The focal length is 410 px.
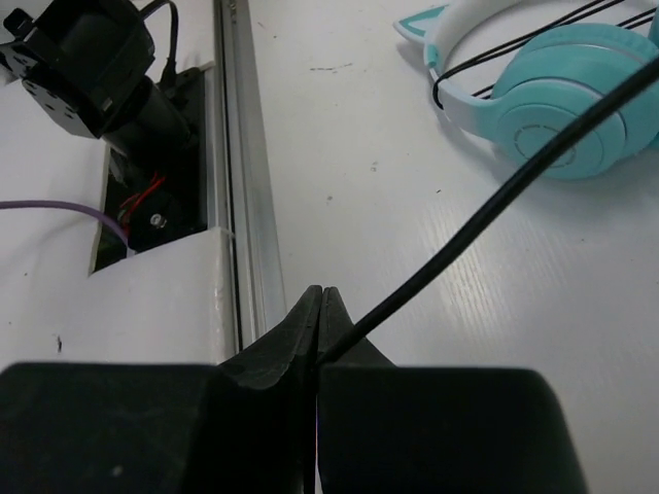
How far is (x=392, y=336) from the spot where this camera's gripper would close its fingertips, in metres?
0.107

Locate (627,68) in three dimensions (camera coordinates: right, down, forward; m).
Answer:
(0.136, -0.083, 0.188)

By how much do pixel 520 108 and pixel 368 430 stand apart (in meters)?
0.223

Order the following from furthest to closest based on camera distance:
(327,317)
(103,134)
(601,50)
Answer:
(103,134) → (601,50) → (327,317)

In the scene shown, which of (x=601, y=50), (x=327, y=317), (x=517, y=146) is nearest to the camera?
(x=327, y=317)

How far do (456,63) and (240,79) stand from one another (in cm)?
21.0

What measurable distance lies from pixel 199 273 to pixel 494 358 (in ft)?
0.694

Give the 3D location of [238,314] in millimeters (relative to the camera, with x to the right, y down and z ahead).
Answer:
(-71, 50, 285)

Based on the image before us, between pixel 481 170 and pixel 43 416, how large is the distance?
0.907ft

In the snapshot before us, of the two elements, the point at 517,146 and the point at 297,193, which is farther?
the point at 297,193

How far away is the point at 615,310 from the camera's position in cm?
21.2

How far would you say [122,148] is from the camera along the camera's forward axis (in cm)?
33.1

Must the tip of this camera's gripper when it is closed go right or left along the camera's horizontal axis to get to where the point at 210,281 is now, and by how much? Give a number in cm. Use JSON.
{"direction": "left", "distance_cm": 8.8}

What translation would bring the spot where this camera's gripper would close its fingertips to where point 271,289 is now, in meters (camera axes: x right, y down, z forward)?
(-0.041, 0.013, 0.134)

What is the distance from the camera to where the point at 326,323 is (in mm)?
104

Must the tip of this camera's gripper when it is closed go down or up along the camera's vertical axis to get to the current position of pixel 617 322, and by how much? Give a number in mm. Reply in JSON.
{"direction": "down", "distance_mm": 22}

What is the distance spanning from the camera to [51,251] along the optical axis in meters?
0.372

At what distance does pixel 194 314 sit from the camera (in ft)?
0.950

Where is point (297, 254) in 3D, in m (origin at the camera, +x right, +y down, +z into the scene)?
(-0.030, 0.008, 0.289)

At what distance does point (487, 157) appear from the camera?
0.275 meters

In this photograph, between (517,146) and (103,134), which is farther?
(103,134)

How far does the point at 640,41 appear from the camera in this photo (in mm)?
192

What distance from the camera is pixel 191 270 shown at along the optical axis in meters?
0.306

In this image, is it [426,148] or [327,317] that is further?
[426,148]

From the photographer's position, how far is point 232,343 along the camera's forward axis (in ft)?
0.897

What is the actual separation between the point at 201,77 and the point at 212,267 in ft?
0.714

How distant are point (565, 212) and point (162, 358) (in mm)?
282
